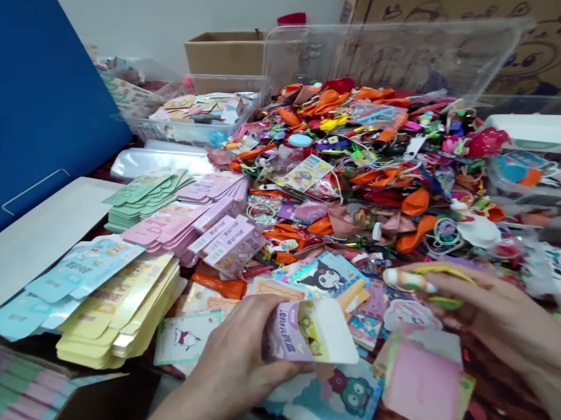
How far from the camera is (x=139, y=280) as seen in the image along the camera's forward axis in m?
0.322

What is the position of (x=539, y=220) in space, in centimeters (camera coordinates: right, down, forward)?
(41.7, 1.5, 51.1)

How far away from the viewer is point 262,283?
0.389 metres

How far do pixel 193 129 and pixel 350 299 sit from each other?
553 mm

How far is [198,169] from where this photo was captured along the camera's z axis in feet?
1.804

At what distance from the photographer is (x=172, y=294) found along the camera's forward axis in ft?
1.207

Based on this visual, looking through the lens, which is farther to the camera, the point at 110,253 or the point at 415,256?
the point at 415,256

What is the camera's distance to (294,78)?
0.667m

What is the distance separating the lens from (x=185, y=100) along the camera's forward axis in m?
0.687

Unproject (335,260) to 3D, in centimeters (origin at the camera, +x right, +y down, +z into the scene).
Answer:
(7.7, 9.8, 41.7)

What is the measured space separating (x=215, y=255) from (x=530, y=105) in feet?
2.915

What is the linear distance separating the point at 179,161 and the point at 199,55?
0.556m

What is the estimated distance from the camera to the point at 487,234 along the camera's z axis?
473 mm

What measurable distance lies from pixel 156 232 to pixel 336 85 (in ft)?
1.841

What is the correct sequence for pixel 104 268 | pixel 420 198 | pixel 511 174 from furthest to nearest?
1. pixel 511 174
2. pixel 420 198
3. pixel 104 268

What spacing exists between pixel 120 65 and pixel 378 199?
117.4 cm

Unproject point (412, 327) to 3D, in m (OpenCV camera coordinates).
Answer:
(0.159, 0.192, 0.385)

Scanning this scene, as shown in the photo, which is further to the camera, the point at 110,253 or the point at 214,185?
the point at 214,185

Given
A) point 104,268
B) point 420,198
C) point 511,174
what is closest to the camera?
point 104,268

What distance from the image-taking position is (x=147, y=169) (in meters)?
0.536

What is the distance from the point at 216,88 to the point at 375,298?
929 mm

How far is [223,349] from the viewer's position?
26.1 cm
